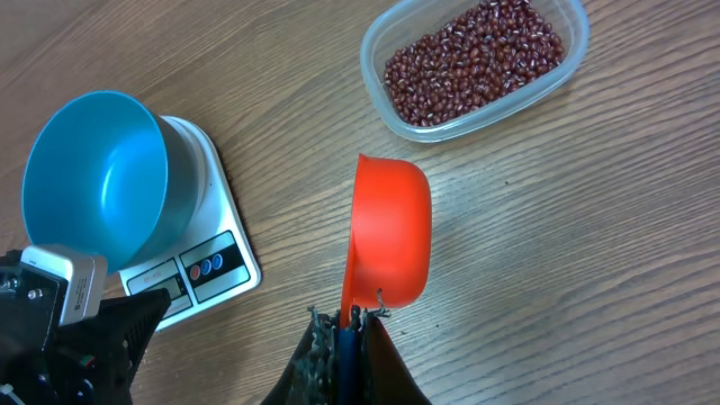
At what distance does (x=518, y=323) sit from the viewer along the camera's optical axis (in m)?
0.307

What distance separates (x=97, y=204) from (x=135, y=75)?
175mm

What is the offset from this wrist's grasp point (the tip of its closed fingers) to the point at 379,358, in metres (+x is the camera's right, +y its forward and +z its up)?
(0.004, -0.027, 0.006)

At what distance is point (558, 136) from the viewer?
31.6 centimetres

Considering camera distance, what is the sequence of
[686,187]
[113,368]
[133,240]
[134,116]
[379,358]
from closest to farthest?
[379,358] → [113,368] → [686,187] → [134,116] → [133,240]

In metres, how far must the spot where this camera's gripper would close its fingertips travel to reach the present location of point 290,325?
0.288

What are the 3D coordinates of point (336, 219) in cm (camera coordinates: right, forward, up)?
(-2.0, 36.1, -1.9)

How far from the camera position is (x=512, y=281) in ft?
1.023

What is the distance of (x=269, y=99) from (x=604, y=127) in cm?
32.2

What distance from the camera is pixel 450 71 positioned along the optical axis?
0.996 feet

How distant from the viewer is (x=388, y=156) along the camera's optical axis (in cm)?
35.4

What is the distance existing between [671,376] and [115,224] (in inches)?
20.29

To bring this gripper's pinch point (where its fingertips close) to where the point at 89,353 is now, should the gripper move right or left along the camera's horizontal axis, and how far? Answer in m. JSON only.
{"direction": "left", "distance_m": 0.167}

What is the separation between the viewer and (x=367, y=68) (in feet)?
0.956

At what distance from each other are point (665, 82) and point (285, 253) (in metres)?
0.368

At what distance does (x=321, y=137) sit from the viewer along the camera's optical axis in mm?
376

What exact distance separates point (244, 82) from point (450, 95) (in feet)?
0.773

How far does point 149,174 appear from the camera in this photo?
0.381 meters

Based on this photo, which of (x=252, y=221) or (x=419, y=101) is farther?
(x=252, y=221)

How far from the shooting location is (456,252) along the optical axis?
327 mm

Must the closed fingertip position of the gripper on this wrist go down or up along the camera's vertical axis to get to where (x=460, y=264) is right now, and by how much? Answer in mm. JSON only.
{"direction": "down", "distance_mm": 22}

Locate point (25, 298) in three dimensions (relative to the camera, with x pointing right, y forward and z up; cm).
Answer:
(-18.9, 20.6, -5.6)

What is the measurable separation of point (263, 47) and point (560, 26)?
294 millimetres

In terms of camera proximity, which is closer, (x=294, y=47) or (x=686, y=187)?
(x=686, y=187)

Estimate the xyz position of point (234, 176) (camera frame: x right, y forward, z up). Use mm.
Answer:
(-133, 398, 27)

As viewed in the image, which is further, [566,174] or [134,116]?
[134,116]

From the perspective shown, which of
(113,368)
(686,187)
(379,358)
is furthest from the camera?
(686,187)
